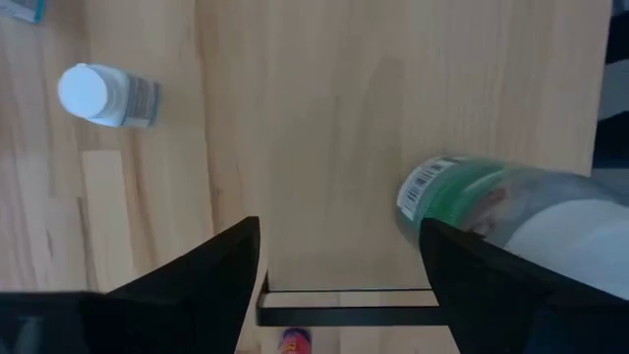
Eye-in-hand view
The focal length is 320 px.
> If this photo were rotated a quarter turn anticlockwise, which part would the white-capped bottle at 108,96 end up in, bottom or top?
bottom
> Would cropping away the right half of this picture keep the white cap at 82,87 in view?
yes
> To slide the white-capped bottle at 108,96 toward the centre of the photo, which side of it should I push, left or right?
left
